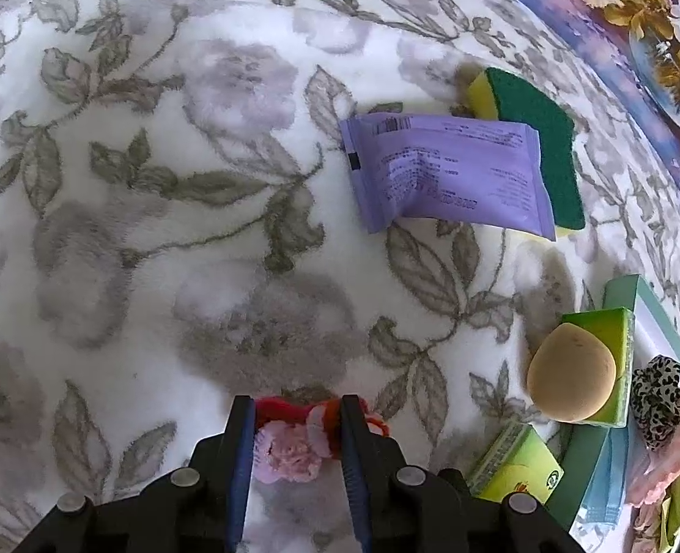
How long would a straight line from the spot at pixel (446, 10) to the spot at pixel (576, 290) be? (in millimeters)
235 mm
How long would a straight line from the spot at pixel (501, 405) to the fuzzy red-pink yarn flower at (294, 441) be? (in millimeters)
120 mm
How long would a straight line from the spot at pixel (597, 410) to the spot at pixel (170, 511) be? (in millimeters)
198 mm
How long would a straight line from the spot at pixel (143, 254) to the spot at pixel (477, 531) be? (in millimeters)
147 mm
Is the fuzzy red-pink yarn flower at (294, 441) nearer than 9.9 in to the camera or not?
Yes
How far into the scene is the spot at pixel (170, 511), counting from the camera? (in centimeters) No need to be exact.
6 cm
